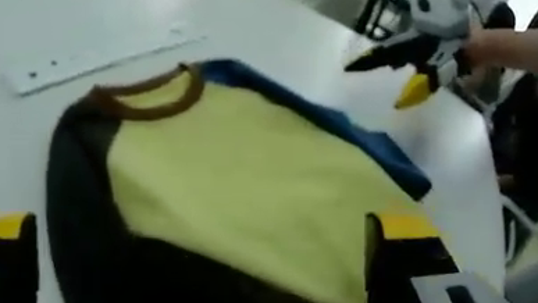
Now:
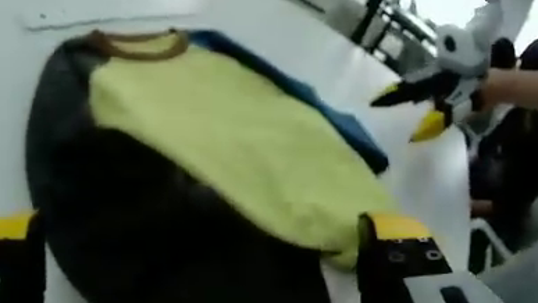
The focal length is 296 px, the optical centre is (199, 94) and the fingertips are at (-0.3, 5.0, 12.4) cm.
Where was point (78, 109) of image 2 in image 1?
[103, 210]
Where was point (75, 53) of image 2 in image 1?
[82, 125]
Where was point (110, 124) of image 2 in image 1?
[146, 231]
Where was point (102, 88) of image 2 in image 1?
[122, 173]
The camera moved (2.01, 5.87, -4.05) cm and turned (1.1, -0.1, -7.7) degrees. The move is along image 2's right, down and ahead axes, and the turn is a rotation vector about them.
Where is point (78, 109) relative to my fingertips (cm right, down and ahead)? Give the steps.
Match in image 1: (103, 210)
Lens distortion: too large to triangulate
Depth: about 21.1 cm
Right of the camera: about -9.1 cm
Down from the camera: about 1.1 cm
Offset = (right, down, depth) - fingertips = (-9.1, 1.1, 21.1) - (-0.3, 5.0, 12.4) = (-8.8, -3.9, 8.7) cm
Between the fingers? no
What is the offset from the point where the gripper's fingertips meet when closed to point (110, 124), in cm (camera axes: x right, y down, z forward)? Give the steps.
Match in image 1: (146, 231)
Lens distortion: too large to triangulate
Depth: about 20.3 cm
Right of the camera: about -6.3 cm
Down from the camera: about 2.1 cm
Offset = (right, down, depth) - fingertips = (-6.3, 2.1, 20.3) - (-0.3, 5.0, 12.4) = (-6.0, -2.9, 7.9) cm
Between the fingers? no
